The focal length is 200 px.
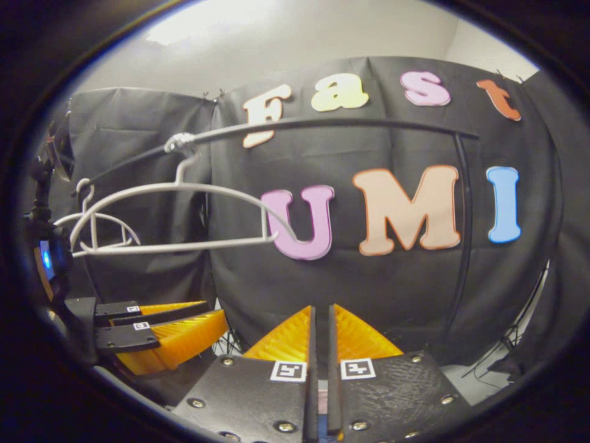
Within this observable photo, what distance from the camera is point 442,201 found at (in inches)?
19.85

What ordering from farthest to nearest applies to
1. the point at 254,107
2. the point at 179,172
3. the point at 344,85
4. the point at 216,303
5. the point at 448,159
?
1. the point at 216,303
2. the point at 254,107
3. the point at 344,85
4. the point at 448,159
5. the point at 179,172

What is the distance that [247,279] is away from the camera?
849 mm

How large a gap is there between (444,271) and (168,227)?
43.91 inches

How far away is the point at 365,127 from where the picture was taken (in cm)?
60.7

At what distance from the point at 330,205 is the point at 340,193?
2.43 inches

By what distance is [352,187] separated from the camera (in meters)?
0.64

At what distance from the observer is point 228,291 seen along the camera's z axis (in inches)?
35.50

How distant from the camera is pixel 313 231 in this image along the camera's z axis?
713 millimetres

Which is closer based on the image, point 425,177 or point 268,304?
point 425,177

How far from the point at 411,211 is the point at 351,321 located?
1.884 feet

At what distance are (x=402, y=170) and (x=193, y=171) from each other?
35.77 inches

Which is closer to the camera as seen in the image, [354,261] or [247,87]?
[354,261]

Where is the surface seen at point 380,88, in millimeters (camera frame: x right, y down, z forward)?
(325, -630, 571)

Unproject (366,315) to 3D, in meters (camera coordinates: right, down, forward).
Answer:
(0.268, 0.417, 0.643)

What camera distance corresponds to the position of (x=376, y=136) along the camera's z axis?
59.3 cm

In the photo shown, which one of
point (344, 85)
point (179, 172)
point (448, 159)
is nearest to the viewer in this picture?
point (179, 172)

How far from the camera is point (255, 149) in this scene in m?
0.82

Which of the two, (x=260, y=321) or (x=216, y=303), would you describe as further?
(x=216, y=303)

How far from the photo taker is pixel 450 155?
1.569 feet

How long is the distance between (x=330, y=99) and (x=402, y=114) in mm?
305

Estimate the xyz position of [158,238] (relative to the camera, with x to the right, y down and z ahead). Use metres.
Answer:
(-0.589, 0.075, 0.687)

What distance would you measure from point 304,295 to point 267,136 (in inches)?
30.64
